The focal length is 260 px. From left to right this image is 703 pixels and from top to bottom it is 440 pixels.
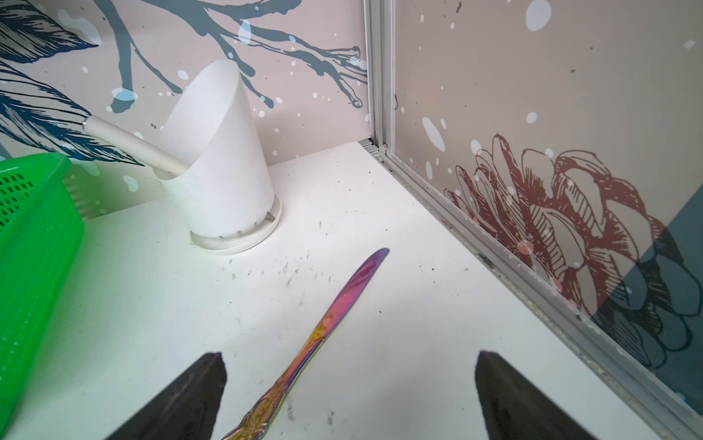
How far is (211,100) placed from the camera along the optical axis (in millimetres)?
307

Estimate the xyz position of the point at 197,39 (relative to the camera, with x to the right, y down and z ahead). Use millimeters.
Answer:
(-236, -257, 395)

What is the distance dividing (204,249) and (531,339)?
34.9 cm

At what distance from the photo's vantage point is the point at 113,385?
225 mm

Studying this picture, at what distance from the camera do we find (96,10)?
1.106 feet

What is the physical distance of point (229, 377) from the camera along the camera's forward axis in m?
0.22

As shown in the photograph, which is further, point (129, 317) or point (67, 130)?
point (67, 130)

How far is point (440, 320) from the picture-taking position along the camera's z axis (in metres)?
0.24

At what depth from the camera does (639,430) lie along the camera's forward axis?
0.585ft

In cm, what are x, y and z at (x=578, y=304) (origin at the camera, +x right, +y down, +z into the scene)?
(24.1, 8.3, 28.7)

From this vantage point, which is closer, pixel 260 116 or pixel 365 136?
pixel 260 116

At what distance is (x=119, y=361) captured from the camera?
9.41 inches

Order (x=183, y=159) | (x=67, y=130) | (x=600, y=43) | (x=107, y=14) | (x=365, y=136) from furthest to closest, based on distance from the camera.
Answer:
(x=365, y=136)
(x=67, y=130)
(x=107, y=14)
(x=183, y=159)
(x=600, y=43)

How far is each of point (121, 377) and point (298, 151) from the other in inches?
15.98

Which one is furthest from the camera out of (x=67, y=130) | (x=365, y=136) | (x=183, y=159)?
(x=365, y=136)

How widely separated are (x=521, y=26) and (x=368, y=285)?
27.6 centimetres

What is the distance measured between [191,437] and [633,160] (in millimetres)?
315

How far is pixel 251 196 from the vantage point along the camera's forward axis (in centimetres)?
29.8

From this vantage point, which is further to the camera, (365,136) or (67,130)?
(365,136)

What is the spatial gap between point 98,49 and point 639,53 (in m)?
0.59

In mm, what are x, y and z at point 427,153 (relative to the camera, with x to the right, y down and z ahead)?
(130, -106, 456)

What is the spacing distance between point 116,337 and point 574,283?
468 millimetres

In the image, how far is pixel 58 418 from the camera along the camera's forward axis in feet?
0.69
